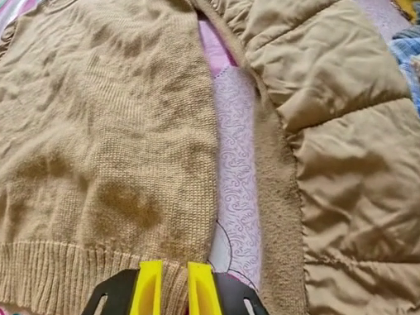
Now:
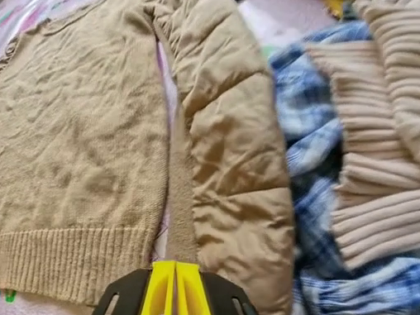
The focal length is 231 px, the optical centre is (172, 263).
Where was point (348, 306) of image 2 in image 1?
out of view
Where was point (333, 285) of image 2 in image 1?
out of view
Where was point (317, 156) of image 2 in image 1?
out of view
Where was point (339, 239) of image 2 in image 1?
out of view
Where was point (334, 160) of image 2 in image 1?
out of view
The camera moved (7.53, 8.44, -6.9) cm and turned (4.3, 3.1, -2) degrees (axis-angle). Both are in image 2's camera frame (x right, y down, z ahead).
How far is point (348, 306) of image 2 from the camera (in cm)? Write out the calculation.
Same point in image 1: out of view, so can't triangulate
Depth by eye: about 16.6 cm
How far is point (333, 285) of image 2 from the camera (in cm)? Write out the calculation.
Same point in image 1: out of view, so can't triangulate
Depth by eye: about 18.7 cm
